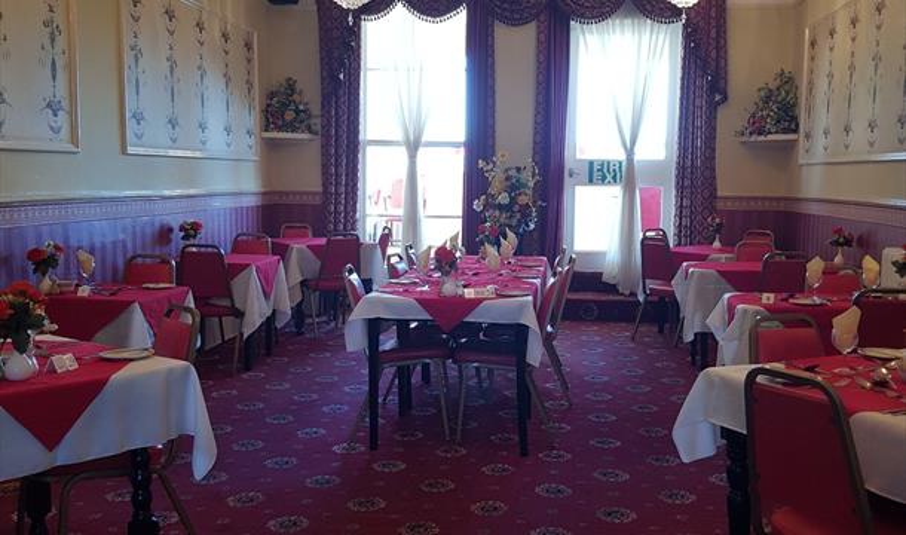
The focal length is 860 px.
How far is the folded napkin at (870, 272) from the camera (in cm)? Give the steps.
Opposite edges: (869, 254), (869, 287)
Physical size: about 17.9 cm
Apparent size = 287 - 254 = 33 px
Depth = focal length * physical size / apparent size = 860 * 17.9 / 33 = 466.5 cm
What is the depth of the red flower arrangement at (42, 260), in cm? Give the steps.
Opposite edges: (29, 263), (63, 247)
Physical size: about 20.7 cm
Apparent size = sqrt((63 - 29)^2 + (263 - 247)^2) = 38 px
Depth = focal length * physical size / apparent size = 860 * 20.7 / 38 = 468.5 cm
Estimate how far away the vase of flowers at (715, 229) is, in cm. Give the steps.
Opposite edges: (715, 214), (715, 247)
Physical size: about 33.1 cm
Apparent size = 247 - 214 = 33 px
Depth = focal length * physical size / apparent size = 860 * 33.1 / 33 = 862.6 cm
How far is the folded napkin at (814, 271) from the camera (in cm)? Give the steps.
Opposite edges: (816, 256), (813, 286)
Physical size: about 17.4 cm
Apparent size = sqrt((816 - 813)^2 + (286 - 256)^2) = 30 px
Depth = focal length * physical size / apparent size = 860 * 17.4 / 30 = 498.8 cm
